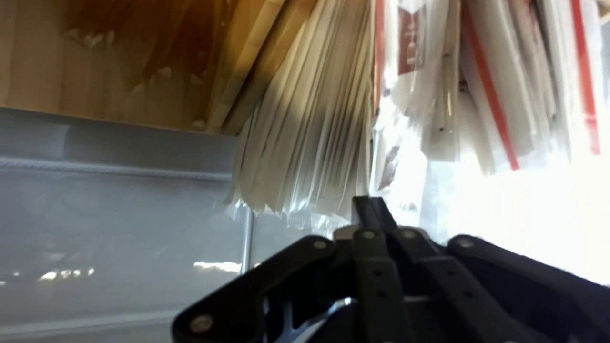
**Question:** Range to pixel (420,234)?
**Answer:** ~0.13 m

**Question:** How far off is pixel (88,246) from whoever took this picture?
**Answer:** ~0.23 m

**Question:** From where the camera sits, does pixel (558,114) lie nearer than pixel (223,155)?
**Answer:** yes

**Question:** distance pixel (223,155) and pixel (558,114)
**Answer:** ~0.21 m

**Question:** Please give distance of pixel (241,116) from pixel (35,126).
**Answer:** ~0.12 m

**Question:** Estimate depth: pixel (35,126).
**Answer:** ~0.21 m

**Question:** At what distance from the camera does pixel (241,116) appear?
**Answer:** ~0.22 m

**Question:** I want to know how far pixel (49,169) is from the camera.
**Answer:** ~0.22 m

